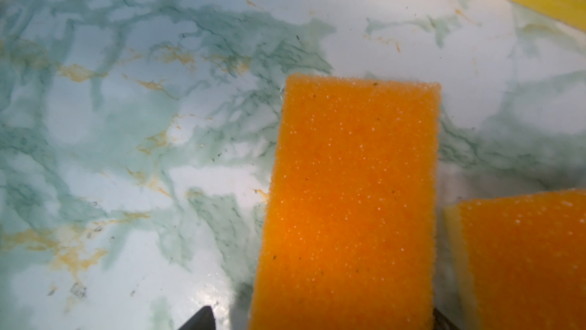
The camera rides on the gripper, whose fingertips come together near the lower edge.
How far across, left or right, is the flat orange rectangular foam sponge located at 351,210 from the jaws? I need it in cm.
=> right: 1.8 centimeters
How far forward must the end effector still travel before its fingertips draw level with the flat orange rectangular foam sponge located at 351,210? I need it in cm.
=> 2.0 centimeters
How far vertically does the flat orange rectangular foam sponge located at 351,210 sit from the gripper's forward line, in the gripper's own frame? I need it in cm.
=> up: 3.8 centimeters
